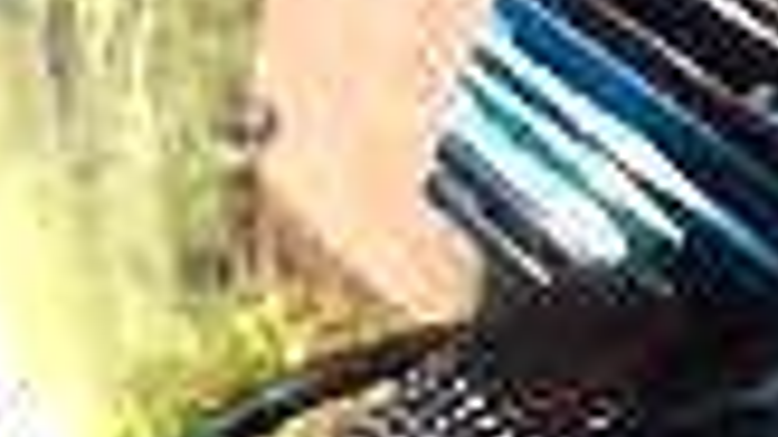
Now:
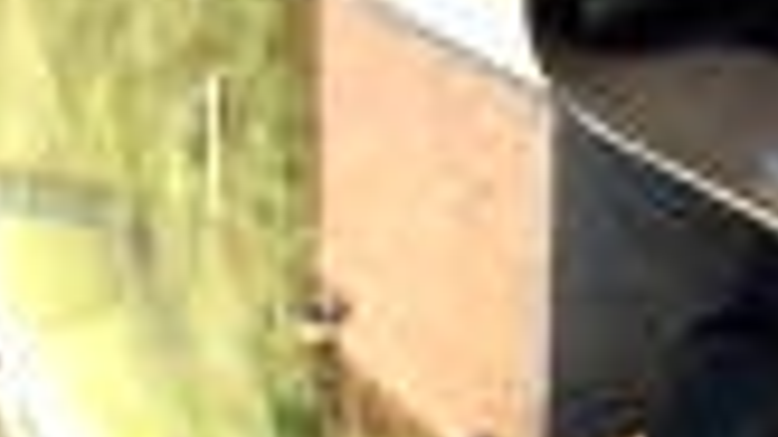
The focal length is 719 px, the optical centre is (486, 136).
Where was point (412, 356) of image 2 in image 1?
[341, 181]
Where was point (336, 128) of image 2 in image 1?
out of view
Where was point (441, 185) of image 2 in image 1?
out of view
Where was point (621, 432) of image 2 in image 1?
hidden
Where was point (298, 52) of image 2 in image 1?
out of view
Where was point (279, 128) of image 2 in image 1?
out of view
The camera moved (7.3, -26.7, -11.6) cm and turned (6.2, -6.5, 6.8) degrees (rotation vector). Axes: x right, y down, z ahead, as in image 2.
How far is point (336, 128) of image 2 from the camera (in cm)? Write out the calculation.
Match in image 1: out of view, so can't triangulate
Depth: about 168.7 cm
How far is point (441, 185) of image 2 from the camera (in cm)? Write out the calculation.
Match in image 1: out of view, so can't triangulate
Depth: about 148.3 cm
